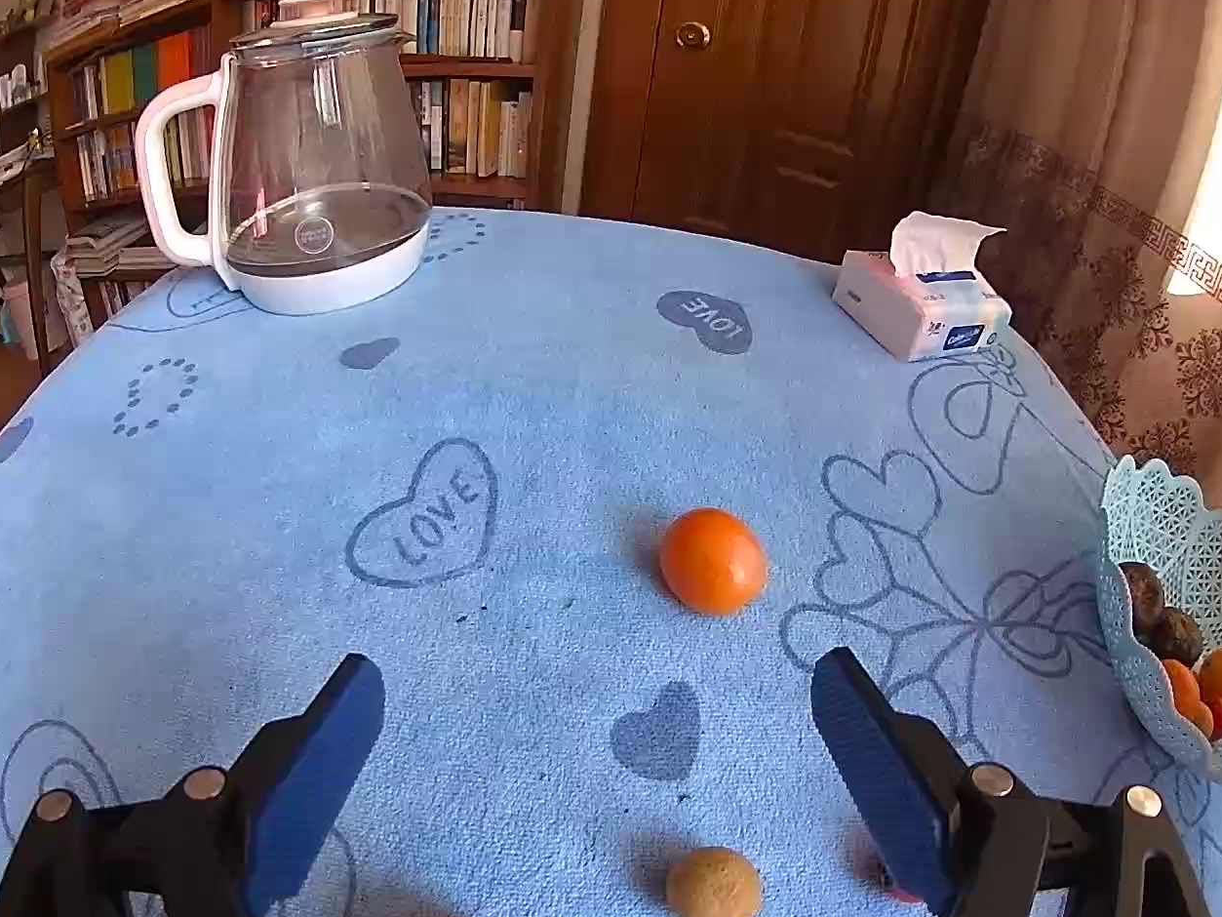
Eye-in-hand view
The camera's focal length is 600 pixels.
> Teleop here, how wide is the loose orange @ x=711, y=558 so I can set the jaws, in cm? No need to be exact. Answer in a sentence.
The span of the loose orange @ x=711, y=558 from edge to edge is 4 centimetres.
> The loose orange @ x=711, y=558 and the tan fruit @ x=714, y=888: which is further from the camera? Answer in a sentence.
Comparing the loose orange @ x=711, y=558 with the tan fruit @ x=714, y=888, the object at greater depth is the loose orange.
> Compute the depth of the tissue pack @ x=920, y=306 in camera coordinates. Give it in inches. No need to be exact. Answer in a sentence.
The camera is separated from the tissue pack @ x=920, y=306 by 14 inches.
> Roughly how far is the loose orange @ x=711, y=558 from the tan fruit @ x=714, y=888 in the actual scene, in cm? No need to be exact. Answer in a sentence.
Going straight from the loose orange @ x=711, y=558 to the tan fruit @ x=714, y=888 covers 11 centimetres.
